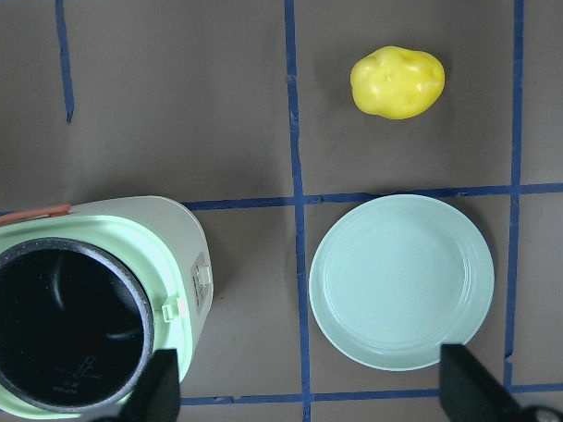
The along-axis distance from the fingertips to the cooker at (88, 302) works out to 26.6 centimetres.
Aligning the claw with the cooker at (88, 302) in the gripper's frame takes 20.1 centimetres left and 7.0 centimetres down.
